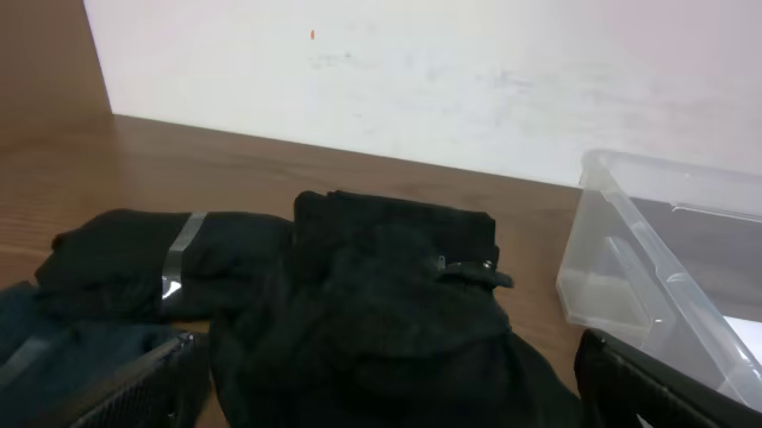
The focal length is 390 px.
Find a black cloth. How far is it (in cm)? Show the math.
Location: (99, 275)
Edge pixels: (46, 262), (267, 269)
Apparent span = √((267 - 46)² + (269 - 262)²) = 221 px
Actual span ≈ 15.5 cm
Depth = focal length · actual span / apparent span = 390 · 15.5 / 221 = 27.4 cm
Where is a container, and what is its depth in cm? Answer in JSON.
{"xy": [660, 283], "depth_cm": 21.2}
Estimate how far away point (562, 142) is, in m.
0.573
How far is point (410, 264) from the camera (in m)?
0.300
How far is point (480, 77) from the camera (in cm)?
54.4
